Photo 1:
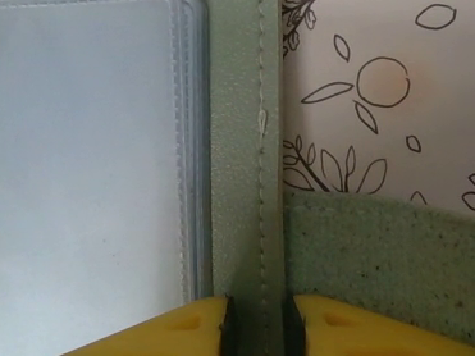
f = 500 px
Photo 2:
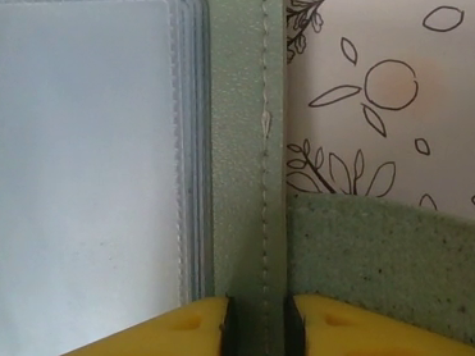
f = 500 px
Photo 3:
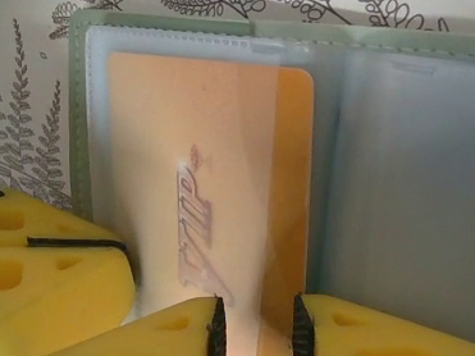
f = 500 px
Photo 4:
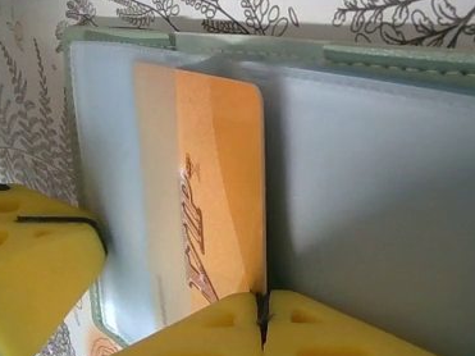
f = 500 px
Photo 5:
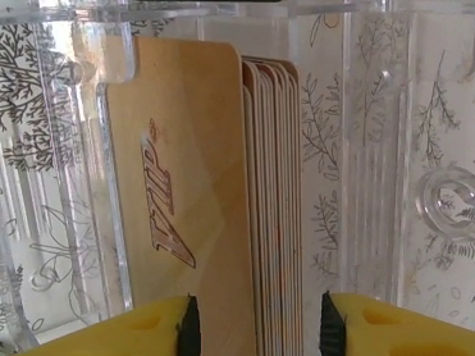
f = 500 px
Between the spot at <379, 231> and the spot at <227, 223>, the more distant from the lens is the spot at <379, 231>.
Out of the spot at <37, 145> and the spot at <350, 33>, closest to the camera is the spot at <37, 145>.
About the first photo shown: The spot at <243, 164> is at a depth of 89 mm.
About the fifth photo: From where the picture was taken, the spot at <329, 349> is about 94 mm away.
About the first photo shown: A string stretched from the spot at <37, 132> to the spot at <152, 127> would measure 25 mm.
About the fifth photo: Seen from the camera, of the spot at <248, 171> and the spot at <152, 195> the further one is the spot at <152, 195>.
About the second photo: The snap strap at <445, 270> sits 75 mm from the camera.
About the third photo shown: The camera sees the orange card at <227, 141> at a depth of 98 mm.
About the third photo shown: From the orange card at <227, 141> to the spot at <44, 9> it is 82 mm.
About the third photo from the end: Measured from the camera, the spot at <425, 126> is 78 mm away.
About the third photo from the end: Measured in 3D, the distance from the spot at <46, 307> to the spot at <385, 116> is 73 mm.
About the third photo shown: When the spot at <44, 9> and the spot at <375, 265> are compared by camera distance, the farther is the spot at <44, 9>.
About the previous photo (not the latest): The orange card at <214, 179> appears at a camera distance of 99 mm.
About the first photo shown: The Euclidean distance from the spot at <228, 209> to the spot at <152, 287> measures 22 mm.
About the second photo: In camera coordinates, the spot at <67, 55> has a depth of 91 mm.
